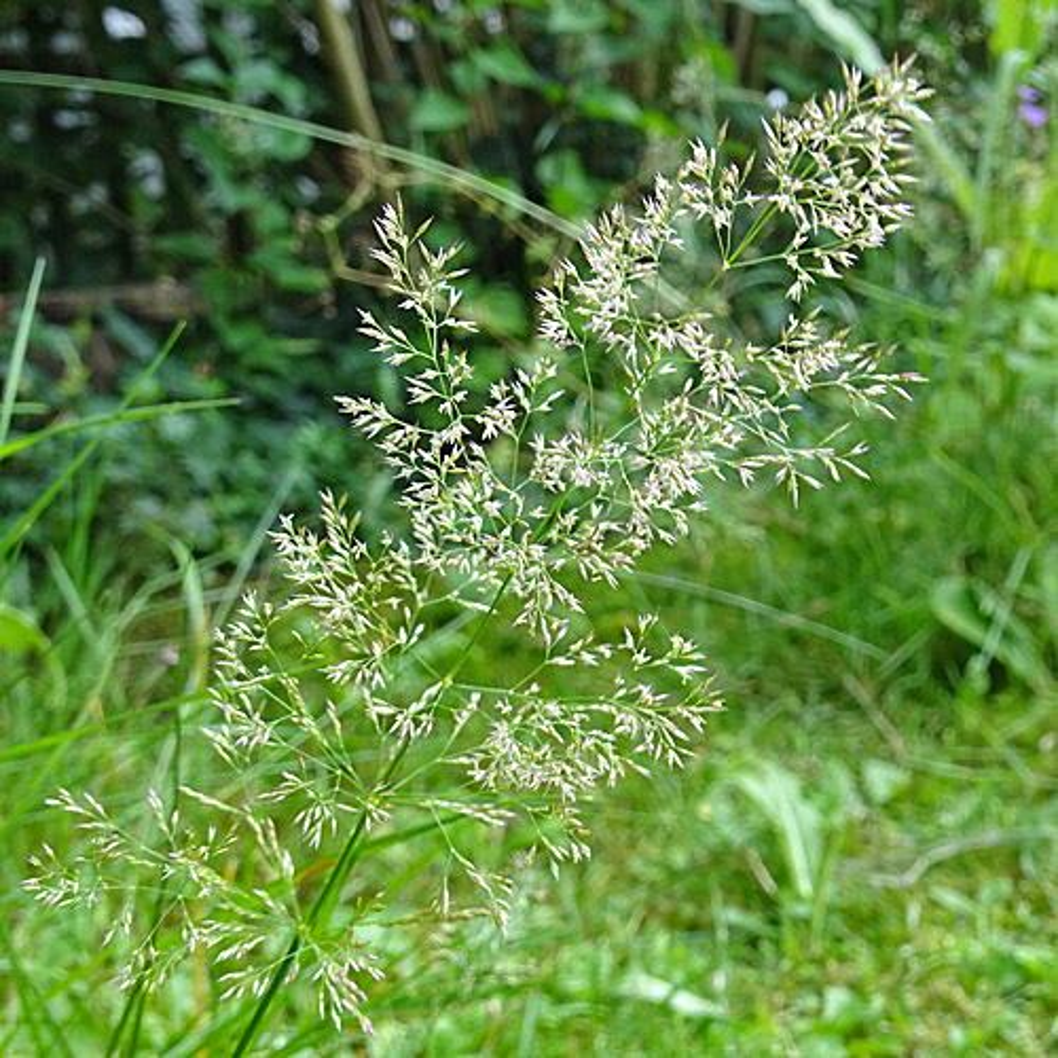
gripper aperture needed for the tall grass clump near (x=502, y=582)? Answer: Around 3.2 inches
Is it the green grass blade near (x=764, y=612) or the tall grass clump near (x=502, y=582) that's farther from the camera? Answer: The green grass blade
Determine the length of the tall grass clump near (x=502, y=582). Answer: Around 8.2 inches
